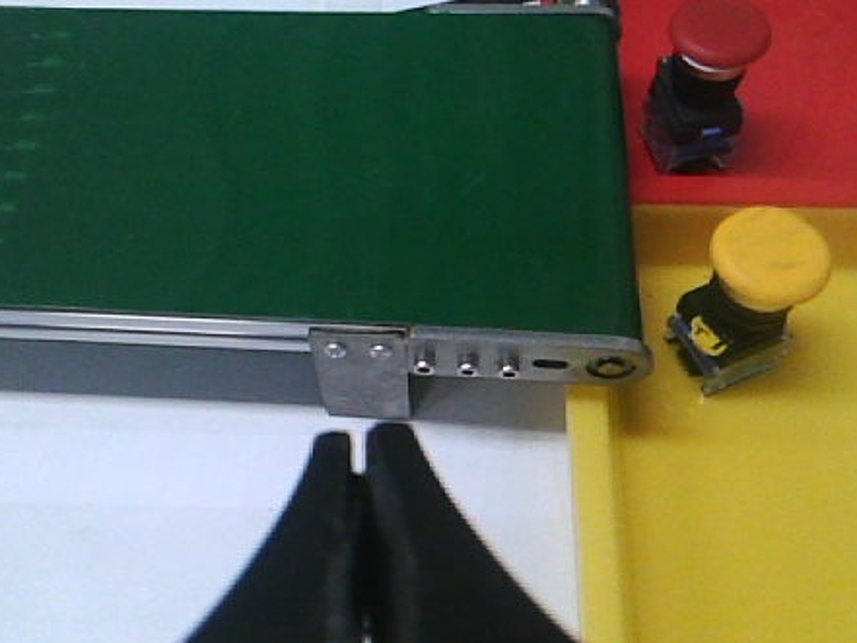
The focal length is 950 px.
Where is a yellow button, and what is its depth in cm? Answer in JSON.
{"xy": [770, 259], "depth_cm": 31.7}
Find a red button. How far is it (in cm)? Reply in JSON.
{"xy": [721, 32], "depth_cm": 37.4}
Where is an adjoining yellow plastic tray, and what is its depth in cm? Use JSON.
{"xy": [782, 527], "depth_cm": 34.3}
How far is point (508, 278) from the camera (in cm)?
32.8
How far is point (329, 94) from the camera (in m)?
0.38
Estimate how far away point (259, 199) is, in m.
0.35
